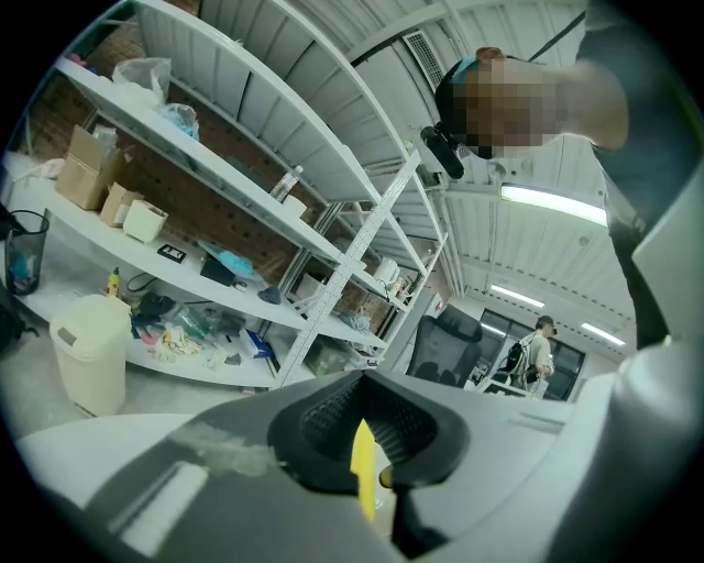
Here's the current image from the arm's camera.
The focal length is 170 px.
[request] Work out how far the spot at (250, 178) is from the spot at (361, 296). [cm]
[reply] 166.5 centimetres.
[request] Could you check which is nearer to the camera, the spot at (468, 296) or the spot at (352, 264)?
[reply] The spot at (352, 264).
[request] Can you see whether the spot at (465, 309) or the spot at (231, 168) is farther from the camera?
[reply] The spot at (465, 309).
